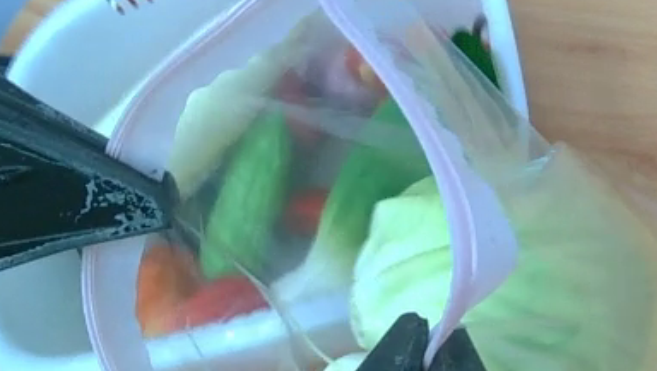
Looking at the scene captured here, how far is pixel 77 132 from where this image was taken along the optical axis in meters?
0.213

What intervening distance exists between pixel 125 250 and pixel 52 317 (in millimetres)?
300

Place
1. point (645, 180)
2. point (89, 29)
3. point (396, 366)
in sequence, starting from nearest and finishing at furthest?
1. point (396, 366)
2. point (645, 180)
3. point (89, 29)

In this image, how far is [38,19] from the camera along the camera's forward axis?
0.845 m

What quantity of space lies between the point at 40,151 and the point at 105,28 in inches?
14.86

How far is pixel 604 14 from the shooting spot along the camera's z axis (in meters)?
0.530

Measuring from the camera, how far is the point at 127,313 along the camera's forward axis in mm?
221

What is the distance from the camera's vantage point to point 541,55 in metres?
0.540

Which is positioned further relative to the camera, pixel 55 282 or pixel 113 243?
pixel 55 282

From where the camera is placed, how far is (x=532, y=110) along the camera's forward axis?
0.520 metres

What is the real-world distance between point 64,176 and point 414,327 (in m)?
0.112

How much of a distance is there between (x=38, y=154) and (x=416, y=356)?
0.411 feet

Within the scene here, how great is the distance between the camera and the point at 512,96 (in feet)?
1.177

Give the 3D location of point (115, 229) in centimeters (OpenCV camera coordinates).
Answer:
(-5.7, 1.3, 21.3)

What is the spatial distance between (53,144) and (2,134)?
0.011 metres

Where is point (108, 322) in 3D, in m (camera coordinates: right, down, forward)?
(-0.061, 0.039, 0.219)

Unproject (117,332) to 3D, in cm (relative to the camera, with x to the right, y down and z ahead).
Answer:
(-5.9, 4.2, 22.0)

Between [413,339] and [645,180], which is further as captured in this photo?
[645,180]

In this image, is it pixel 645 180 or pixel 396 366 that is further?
pixel 645 180

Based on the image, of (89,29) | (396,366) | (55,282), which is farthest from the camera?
(89,29)

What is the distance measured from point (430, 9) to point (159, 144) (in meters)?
0.333

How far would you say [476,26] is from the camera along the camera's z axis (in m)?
0.401

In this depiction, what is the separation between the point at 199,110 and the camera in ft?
0.716
